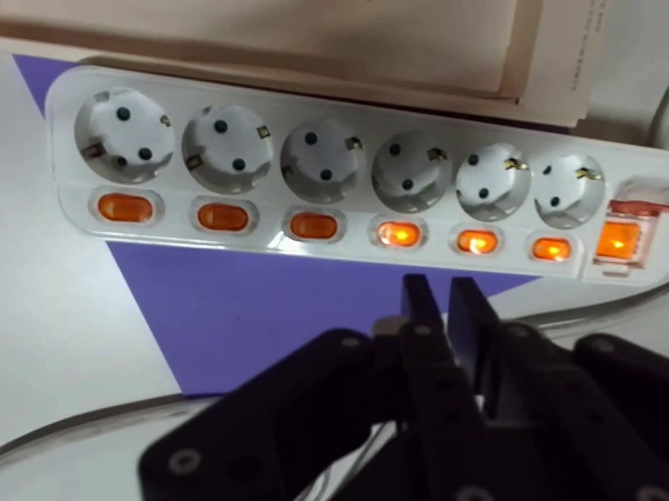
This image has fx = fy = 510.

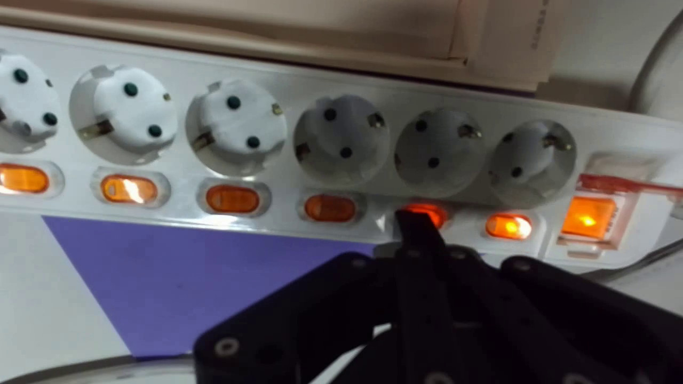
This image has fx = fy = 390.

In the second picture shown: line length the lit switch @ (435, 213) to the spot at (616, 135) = 8 centimetres
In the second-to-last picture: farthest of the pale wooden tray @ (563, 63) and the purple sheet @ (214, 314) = The purple sheet
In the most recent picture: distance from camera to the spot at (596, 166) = 17 centimetres
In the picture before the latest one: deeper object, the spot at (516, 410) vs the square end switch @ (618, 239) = The square end switch @ (618, 239)
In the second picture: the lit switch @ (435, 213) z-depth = 17 centimetres
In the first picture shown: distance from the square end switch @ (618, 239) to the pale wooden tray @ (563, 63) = 10 centimetres
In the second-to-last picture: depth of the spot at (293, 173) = 24 centimetres
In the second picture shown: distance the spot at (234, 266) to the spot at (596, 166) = 18 centimetres
